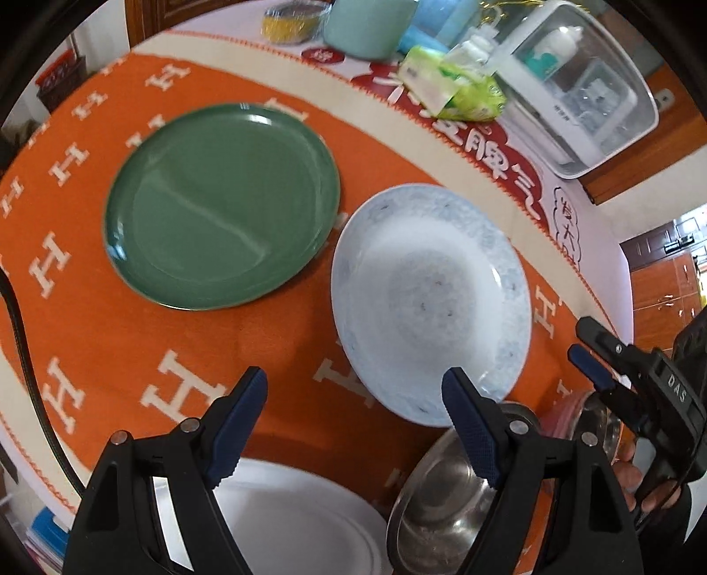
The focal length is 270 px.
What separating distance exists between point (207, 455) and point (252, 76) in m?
0.330

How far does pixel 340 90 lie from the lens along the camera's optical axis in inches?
9.27

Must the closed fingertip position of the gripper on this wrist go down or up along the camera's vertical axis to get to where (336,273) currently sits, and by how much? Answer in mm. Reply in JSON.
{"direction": "up", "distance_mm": 51}

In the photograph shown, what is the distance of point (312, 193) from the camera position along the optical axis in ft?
0.601

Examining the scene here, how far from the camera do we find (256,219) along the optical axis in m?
0.174

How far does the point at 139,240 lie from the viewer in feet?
0.470

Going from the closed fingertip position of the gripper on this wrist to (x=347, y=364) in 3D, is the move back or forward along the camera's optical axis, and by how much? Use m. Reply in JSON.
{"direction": "forward", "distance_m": 0.048}

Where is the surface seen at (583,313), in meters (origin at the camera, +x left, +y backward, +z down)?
(-0.342, -0.293, 0.019)

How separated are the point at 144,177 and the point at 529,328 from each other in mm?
338

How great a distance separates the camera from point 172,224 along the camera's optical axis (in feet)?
0.509

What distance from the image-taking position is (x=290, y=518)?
0.423ft

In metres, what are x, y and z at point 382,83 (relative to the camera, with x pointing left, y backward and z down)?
(-0.039, -0.262, -0.273)

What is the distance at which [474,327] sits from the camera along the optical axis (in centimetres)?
20.8

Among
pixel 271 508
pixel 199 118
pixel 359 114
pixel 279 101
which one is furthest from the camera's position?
pixel 359 114

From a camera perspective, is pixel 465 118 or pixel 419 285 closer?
pixel 419 285

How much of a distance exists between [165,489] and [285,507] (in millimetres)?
76

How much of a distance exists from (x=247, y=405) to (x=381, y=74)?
0.389m

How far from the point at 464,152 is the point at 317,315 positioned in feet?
0.856

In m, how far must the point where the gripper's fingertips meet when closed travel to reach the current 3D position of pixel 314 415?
0.057

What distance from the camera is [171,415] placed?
13.5 cm

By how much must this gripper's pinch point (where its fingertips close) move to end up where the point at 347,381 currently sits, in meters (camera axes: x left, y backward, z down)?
(0.003, -0.045, 0.018)

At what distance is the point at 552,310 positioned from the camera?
0.864 ft

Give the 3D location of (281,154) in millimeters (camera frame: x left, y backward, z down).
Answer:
(54, -185, -113)

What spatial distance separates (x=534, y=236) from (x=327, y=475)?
0.337m

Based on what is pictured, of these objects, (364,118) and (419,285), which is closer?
(419,285)

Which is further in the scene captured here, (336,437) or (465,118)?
(465,118)

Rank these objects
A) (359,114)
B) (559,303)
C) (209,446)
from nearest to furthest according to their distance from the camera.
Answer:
(209,446) → (359,114) → (559,303)
